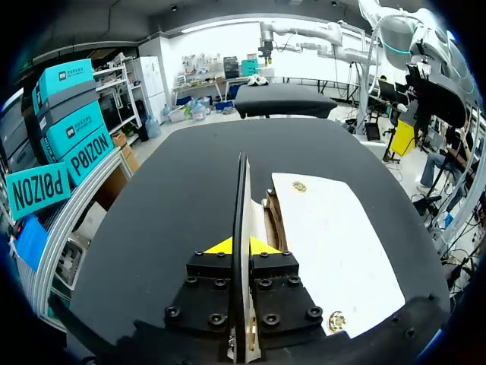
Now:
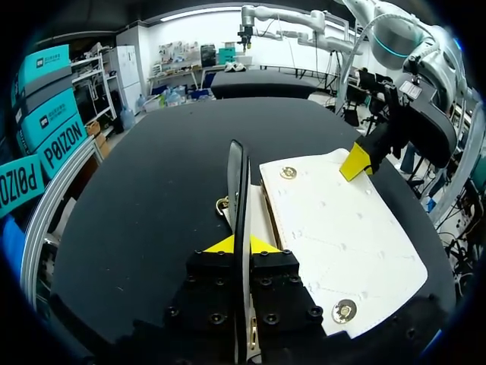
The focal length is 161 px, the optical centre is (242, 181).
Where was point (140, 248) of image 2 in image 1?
[168, 261]
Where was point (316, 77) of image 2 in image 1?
[338, 88]
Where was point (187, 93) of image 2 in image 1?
[212, 105]
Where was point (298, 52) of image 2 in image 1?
[318, 64]
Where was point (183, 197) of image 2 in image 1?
[206, 221]
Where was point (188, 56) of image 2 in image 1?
[212, 68]
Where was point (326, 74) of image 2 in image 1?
[348, 85]
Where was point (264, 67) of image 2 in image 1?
[287, 79]
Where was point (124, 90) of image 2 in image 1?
[149, 99]
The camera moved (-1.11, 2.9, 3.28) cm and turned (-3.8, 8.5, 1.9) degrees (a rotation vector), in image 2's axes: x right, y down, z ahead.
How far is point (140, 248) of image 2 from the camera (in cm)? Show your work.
Match in image 1: (168, 261)
Lens distortion: too large to triangulate
Depth by eye: about 15.4 cm
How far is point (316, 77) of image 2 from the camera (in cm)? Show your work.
Match in image 1: (338, 88)
Lens distortion: too large to triangulate
Depth by eye: about 354.1 cm
